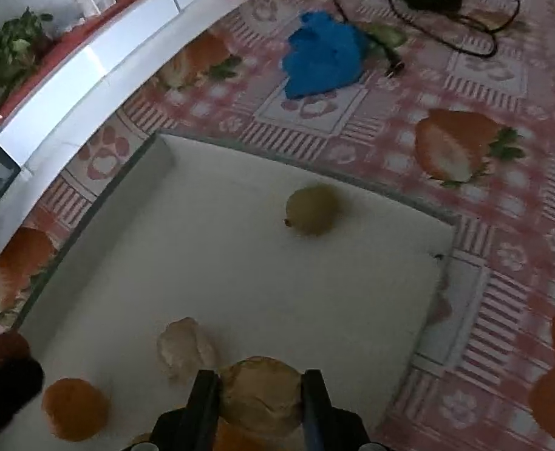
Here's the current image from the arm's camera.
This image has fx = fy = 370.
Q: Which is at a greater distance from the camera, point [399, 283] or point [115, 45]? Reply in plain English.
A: Out of point [399, 283] and point [115, 45], the one further from the camera is point [115, 45].
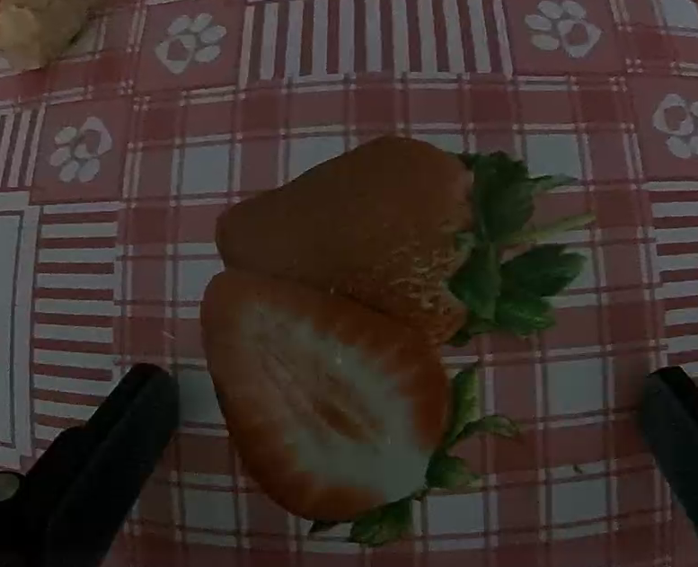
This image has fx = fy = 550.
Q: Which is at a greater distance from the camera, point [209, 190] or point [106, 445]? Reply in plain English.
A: Out of point [209, 190] and point [106, 445], the one further from the camera is point [209, 190].
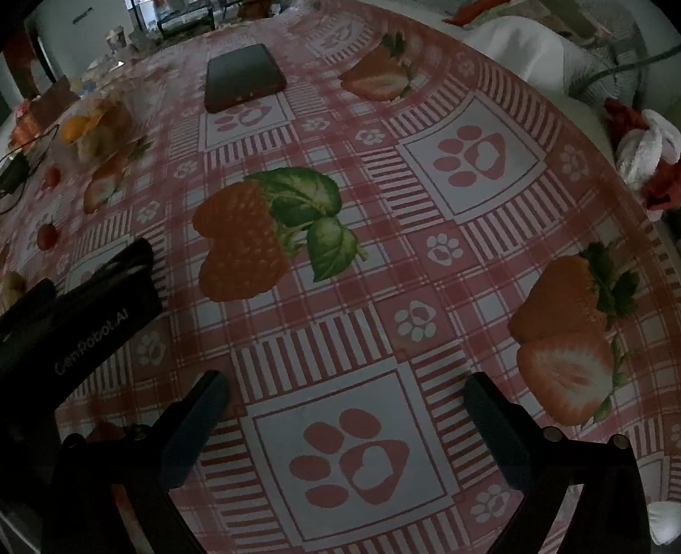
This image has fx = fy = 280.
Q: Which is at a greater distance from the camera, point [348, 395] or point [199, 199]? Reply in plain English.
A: Out of point [348, 395] and point [199, 199], the one further from the camera is point [199, 199].
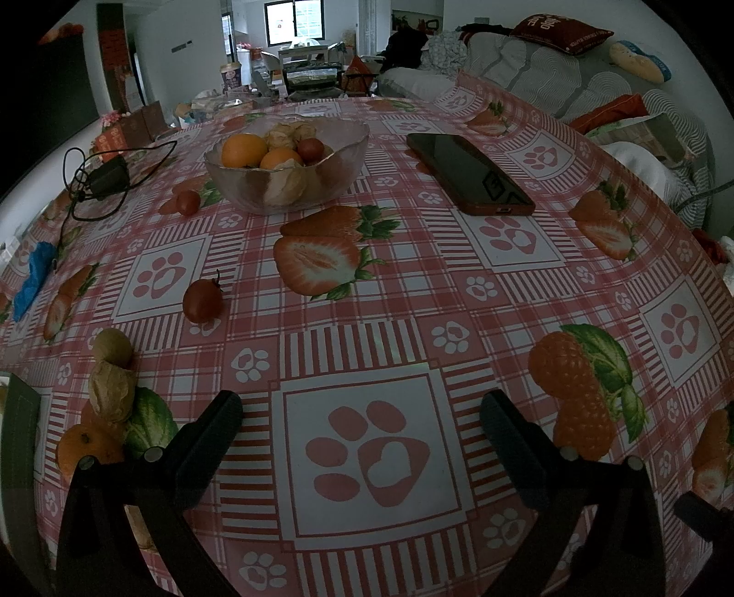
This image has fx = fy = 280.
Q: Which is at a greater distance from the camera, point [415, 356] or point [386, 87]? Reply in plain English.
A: Out of point [415, 356] and point [386, 87], the one further from the camera is point [386, 87].
